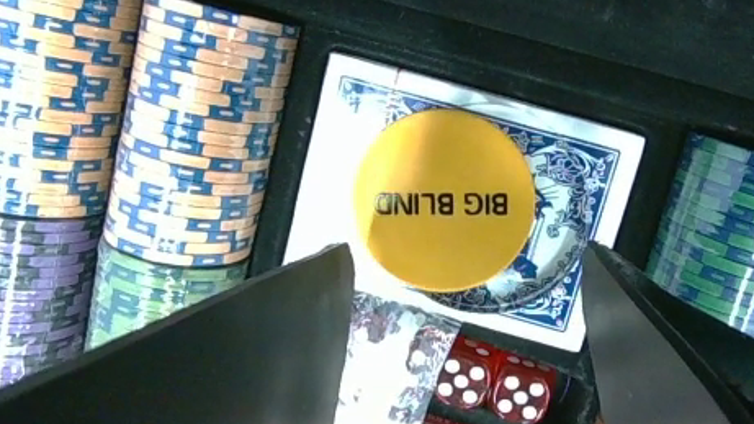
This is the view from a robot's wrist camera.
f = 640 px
More than 3 inches wide: is that true of the yellow button? (yes/no) no
Estimate depth: the yellow button. I need it in inches. Roughly is fine. Tell me briefly. I'd say 7 inches.
